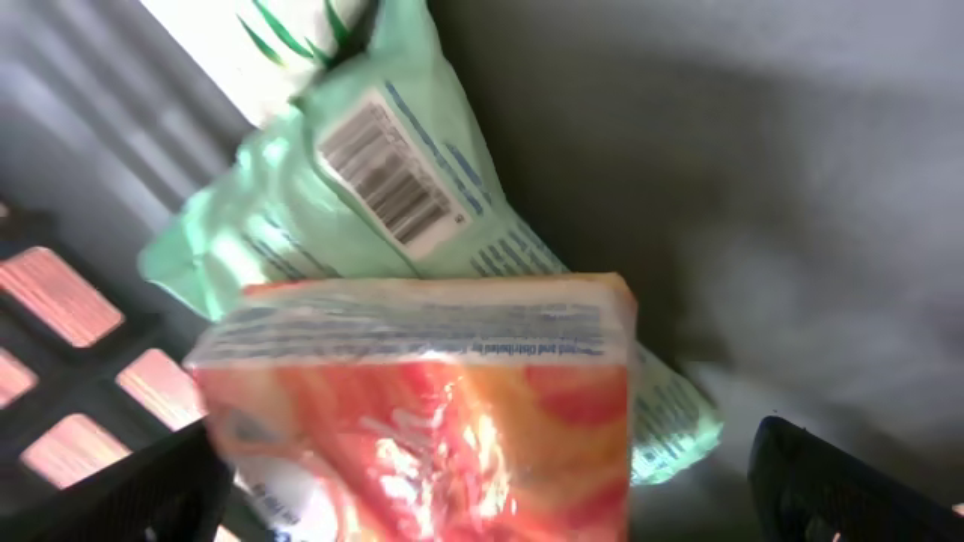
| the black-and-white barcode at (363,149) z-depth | 88 millimetres |
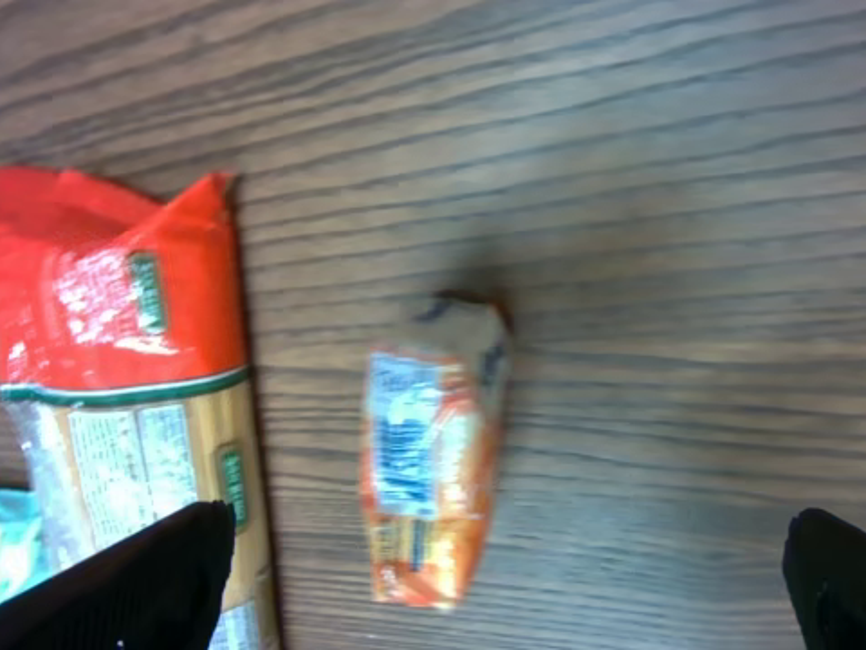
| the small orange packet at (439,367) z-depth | 140 millimetres |
